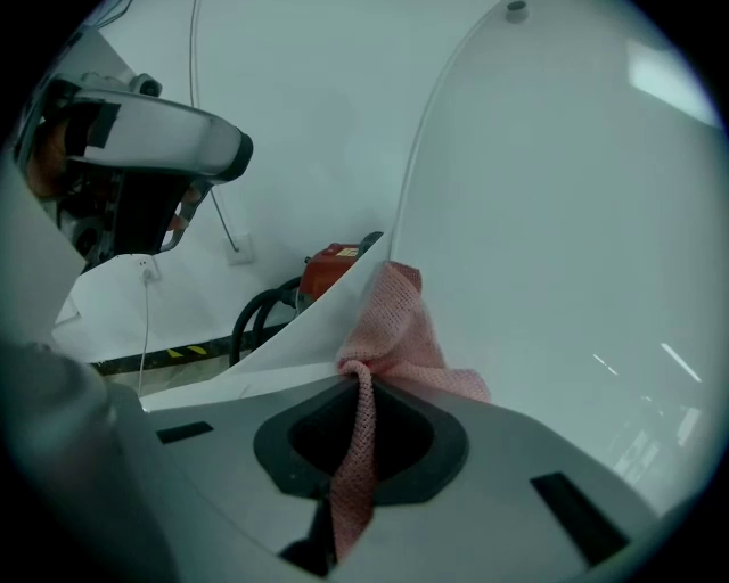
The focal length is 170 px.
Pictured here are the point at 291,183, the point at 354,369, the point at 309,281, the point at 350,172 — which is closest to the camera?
the point at 354,369

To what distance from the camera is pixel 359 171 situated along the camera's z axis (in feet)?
1.79

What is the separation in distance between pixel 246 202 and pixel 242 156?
0.53m

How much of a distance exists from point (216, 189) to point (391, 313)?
23.70 inches

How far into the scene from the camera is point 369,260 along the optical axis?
142 millimetres

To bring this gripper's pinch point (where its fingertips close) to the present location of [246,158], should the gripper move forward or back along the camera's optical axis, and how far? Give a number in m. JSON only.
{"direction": "back", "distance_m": 0.050}

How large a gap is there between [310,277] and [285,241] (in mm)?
264

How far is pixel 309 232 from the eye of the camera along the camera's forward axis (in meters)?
0.57

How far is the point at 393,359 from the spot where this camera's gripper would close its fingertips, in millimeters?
27

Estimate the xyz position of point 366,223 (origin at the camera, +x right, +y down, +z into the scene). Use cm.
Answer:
(0.3, -26.0, 65.3)

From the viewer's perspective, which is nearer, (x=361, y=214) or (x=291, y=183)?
(x=291, y=183)

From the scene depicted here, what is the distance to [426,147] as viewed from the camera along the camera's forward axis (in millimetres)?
89

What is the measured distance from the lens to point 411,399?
0.240ft

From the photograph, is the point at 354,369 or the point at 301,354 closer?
the point at 354,369

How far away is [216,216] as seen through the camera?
1.312 feet

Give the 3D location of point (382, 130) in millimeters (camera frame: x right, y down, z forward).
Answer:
(60, -578, 491)

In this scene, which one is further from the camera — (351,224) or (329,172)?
(351,224)

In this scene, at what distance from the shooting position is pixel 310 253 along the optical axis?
0.60 meters

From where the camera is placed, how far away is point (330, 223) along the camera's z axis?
23.17 inches

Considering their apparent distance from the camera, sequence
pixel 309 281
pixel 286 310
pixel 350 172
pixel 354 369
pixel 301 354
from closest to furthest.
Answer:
1. pixel 354 369
2. pixel 301 354
3. pixel 309 281
4. pixel 350 172
5. pixel 286 310

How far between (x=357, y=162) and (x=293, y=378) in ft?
2.15

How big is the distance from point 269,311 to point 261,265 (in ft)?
0.54

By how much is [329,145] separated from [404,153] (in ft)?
1.02

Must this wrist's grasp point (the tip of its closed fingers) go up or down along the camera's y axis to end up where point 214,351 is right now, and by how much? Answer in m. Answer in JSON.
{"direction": "down", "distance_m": 0.191}

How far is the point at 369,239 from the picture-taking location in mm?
343

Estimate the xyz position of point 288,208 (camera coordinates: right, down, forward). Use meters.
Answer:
(-0.247, -0.261, 0.500)

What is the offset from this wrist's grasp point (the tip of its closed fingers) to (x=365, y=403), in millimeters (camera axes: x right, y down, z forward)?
(7, 14, -16)
